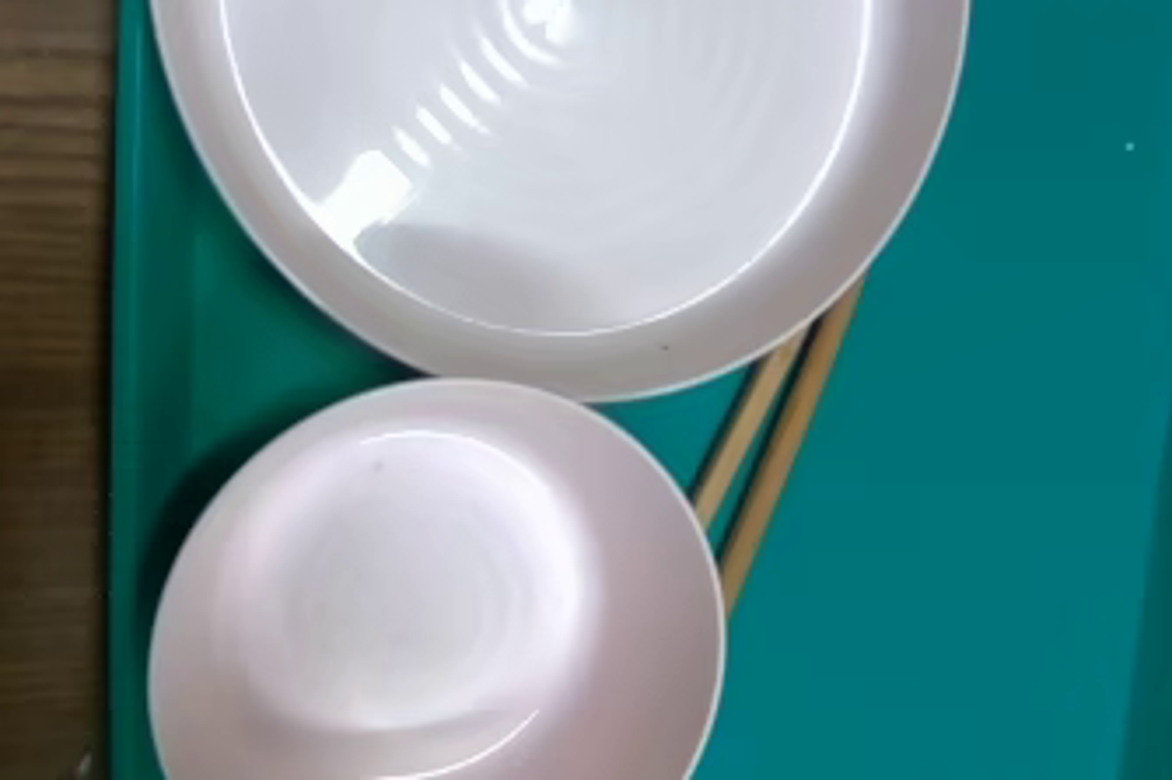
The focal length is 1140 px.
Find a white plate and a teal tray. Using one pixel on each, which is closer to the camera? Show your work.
White plate: pixel (561, 40), depth ~ 26.0 cm
Teal tray: pixel (981, 617), depth ~ 31.7 cm
Depths: 26.0 < 31.7
Closer to the camera: white plate
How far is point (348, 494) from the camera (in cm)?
26.0
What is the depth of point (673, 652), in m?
0.254
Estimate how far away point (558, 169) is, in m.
0.265
